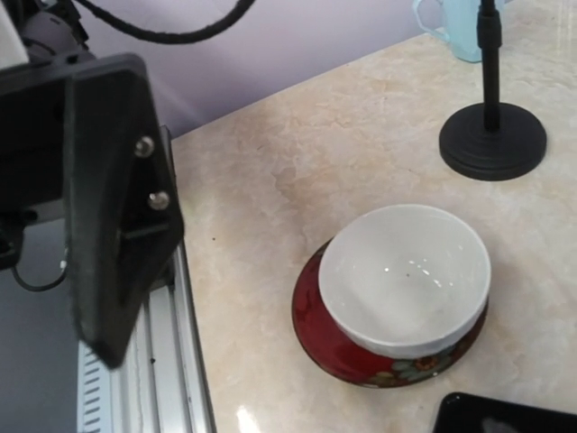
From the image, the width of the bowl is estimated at 11.5 cm.
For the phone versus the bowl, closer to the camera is the phone.
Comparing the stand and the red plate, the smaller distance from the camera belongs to the red plate.
